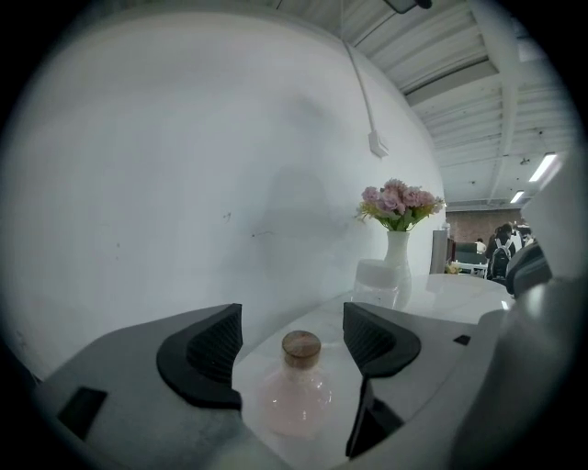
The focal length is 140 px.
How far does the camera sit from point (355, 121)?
1.462 ft

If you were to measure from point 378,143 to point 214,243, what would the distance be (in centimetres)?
66.0

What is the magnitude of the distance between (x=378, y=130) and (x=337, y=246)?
2.094 ft

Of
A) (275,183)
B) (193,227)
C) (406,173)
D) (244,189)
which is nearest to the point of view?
(193,227)

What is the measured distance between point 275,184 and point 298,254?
0.602 feet

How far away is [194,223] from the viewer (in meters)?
0.25

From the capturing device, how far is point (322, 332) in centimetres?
24.9

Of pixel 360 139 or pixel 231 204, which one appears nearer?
pixel 231 204

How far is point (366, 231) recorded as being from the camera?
1.529ft

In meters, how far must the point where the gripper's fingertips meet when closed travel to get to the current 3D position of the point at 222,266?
0.23

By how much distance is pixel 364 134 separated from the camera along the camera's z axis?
468 millimetres

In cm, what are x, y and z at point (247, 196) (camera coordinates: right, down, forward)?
(-10.1, -8.4, 29.1)

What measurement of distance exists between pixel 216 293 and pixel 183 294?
0.238ft

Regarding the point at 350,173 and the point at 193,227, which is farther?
the point at 350,173

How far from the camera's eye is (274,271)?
1.056 feet

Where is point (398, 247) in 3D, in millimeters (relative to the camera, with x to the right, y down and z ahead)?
(261, 31, 297)

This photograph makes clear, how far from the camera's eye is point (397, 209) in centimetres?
25.0

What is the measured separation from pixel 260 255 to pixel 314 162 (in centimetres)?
29.1

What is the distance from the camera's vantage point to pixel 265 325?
313mm

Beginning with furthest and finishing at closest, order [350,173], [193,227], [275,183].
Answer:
[350,173] → [275,183] → [193,227]

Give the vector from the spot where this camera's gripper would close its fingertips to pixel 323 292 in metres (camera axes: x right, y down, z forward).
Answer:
(0.082, 0.117, 0.278)

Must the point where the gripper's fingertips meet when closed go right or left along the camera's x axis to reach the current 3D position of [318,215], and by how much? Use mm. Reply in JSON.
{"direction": "right", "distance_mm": 60}

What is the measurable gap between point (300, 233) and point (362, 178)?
32.6cm

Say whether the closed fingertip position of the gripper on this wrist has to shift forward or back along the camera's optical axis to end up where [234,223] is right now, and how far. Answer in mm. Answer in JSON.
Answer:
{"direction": "forward", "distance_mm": 172}

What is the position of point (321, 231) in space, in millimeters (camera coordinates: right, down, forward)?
(76, -9, 378)

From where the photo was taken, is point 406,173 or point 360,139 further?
point 406,173

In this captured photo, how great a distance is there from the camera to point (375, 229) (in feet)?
1.62
